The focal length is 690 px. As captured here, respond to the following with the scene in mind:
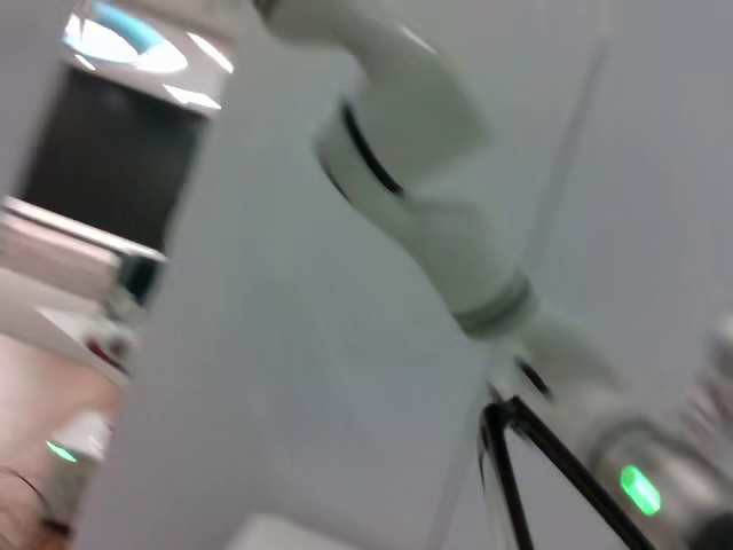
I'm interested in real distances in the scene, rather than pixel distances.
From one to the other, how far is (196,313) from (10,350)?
6.277 ft

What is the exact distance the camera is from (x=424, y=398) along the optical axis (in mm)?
764

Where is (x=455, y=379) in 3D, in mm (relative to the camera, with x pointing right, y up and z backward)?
(89, -113, -762)

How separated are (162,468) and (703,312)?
0.618 meters

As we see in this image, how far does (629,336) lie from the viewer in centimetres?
75.2

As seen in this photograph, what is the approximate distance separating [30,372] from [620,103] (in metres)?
2.238

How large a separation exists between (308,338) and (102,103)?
6.414 ft

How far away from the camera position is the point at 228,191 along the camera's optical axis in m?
0.778

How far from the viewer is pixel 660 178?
749mm

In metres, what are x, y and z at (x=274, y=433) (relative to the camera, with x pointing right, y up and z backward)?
(-0.111, -0.175, -0.775)

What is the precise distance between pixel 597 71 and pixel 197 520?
2.165 feet

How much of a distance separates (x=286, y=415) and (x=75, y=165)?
6.435 feet

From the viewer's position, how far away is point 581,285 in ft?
2.476

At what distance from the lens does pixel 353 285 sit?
77.0 cm

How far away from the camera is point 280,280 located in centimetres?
77.6

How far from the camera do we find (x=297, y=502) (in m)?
0.772

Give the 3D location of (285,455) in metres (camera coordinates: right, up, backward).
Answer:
(-0.098, -0.199, -0.774)

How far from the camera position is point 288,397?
0.774 m
